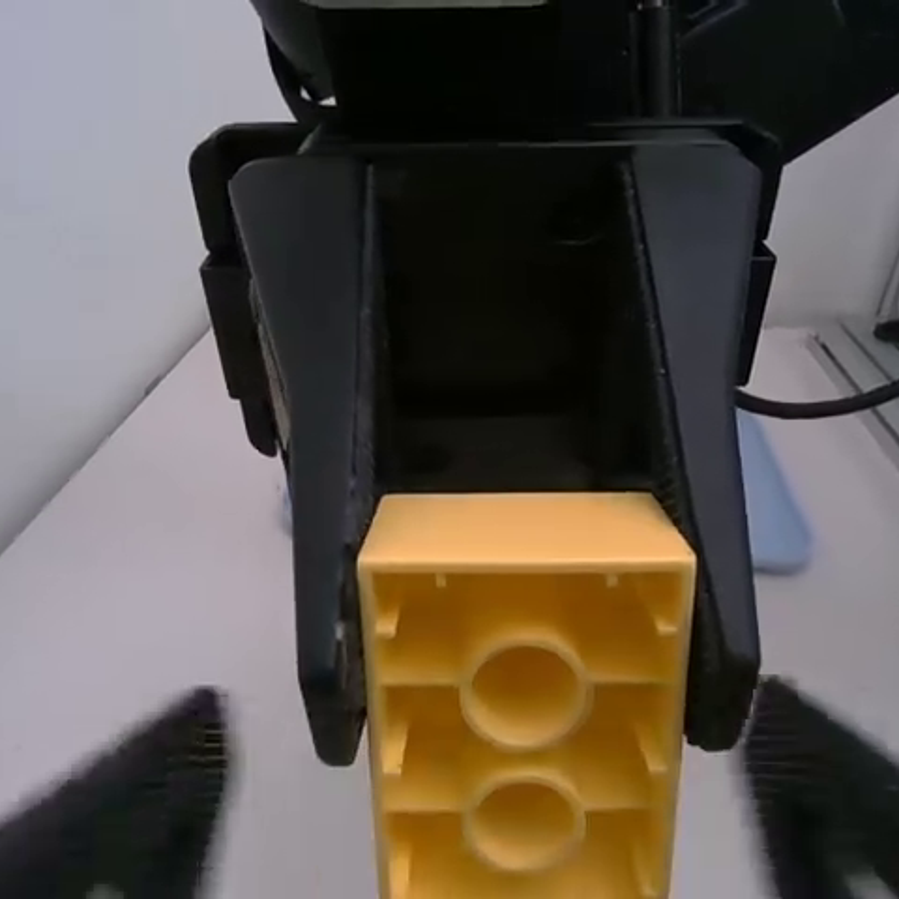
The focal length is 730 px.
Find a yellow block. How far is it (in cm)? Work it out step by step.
Pixel: (529, 617)
Opposite edges: (369, 695), (682, 695)
Span in the image = 682 - 369 = 313 px
Actual span ≈ 3.1 cm
Distance from the camera = focal length * actual span / span in the image = 730 * 3.1 / 313 = 7.2 cm
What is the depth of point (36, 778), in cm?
35.3
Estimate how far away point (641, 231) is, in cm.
10.1
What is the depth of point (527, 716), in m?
0.075
